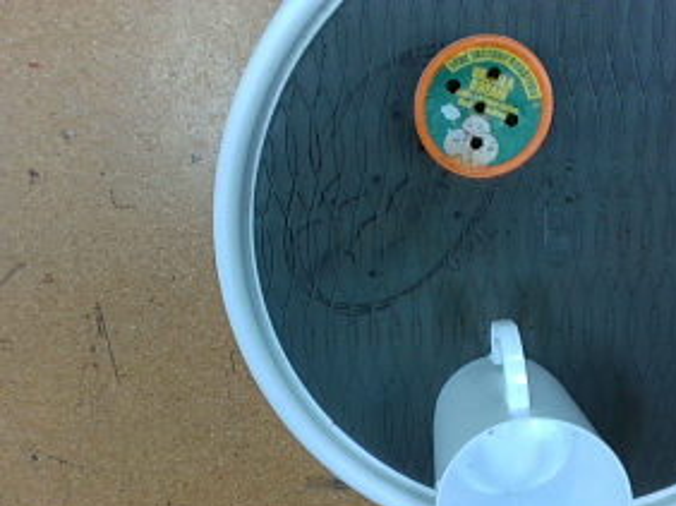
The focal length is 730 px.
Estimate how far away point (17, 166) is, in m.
0.492
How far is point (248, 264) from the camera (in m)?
0.328
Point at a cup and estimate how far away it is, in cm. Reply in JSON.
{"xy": [533, 492], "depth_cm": 33.9}
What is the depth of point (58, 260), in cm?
51.1
